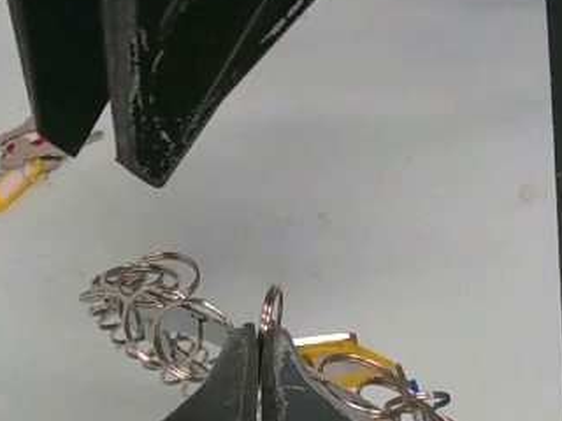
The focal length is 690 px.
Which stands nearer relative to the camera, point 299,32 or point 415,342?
point 415,342

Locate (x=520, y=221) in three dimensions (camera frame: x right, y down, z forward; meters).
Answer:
(0.138, 0.007, 0.396)

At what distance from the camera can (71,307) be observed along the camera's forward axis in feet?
1.37

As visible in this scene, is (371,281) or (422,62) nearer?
(371,281)

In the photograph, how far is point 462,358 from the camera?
362 mm

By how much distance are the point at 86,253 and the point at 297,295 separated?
140 mm

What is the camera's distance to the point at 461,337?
36.8 cm

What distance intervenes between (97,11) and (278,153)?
25.3cm

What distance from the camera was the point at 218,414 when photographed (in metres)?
0.09

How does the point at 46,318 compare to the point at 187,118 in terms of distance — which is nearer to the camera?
the point at 187,118

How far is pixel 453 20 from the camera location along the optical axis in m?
0.48

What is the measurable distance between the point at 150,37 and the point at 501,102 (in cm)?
33.0

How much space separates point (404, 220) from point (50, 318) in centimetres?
22.4

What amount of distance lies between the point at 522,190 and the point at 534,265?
0.05 m

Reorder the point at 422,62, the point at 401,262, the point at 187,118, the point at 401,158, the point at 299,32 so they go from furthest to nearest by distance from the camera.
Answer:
1. the point at 299,32
2. the point at 422,62
3. the point at 401,158
4. the point at 401,262
5. the point at 187,118

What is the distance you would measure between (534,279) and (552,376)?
0.180 feet

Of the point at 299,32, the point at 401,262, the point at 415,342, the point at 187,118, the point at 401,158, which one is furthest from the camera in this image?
the point at 299,32

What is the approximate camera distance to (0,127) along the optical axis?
0.50m

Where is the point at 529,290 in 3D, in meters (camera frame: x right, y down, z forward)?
(0.136, 0.044, 0.375)

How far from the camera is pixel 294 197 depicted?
42.8 centimetres

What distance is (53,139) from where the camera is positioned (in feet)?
0.66

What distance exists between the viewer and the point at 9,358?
406 mm

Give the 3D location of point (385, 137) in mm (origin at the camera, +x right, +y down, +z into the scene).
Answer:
(66, -45, 439)
